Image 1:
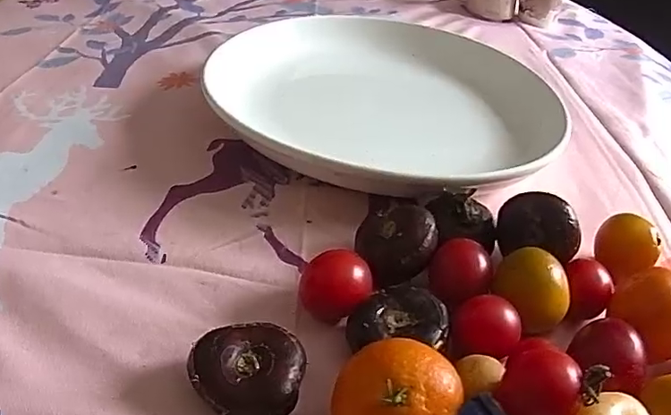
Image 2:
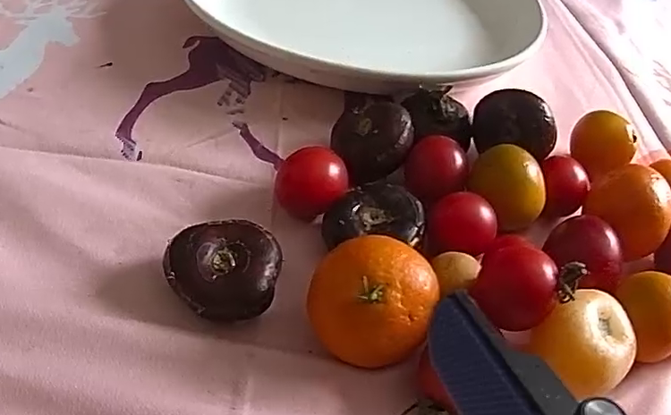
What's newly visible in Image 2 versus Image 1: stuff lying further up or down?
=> down
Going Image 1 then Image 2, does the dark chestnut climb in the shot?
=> yes
